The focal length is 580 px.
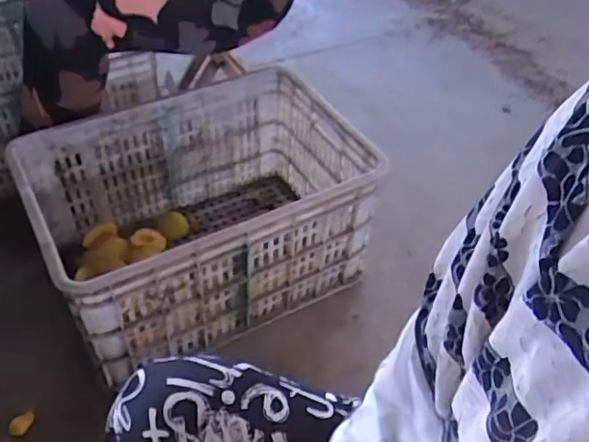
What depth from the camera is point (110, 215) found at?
111.7 cm

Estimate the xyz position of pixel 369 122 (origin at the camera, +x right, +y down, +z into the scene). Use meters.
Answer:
(0.195, -0.257, 1.506)

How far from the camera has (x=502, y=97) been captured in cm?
161.3

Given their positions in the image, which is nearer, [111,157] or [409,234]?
[111,157]

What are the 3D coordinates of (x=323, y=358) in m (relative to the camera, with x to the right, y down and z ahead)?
(0.052, 0.247, 1.040)

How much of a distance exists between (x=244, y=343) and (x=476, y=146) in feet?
3.178

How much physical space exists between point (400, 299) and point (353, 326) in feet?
0.358

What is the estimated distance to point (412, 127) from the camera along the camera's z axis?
1.595m

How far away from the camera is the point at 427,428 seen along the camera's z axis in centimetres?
35.7

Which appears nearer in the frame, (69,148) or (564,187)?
(564,187)

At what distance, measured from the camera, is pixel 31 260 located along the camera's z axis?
3.333ft

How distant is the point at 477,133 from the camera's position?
5.348 feet

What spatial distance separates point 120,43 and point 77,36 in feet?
0.323

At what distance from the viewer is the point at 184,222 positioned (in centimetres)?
117.0

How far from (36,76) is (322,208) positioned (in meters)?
0.546

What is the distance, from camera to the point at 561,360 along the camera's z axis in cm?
22.8

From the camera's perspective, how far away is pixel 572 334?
0.224 metres

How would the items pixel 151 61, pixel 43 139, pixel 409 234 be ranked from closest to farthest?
1. pixel 43 139
2. pixel 151 61
3. pixel 409 234

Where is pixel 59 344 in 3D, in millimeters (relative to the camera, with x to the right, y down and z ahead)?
(-421, 220, 1018)

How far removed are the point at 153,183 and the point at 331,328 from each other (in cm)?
44.6

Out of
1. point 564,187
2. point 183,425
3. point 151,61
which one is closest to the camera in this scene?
point 564,187

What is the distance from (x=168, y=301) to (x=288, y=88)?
52.6 cm

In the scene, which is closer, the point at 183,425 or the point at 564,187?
the point at 564,187
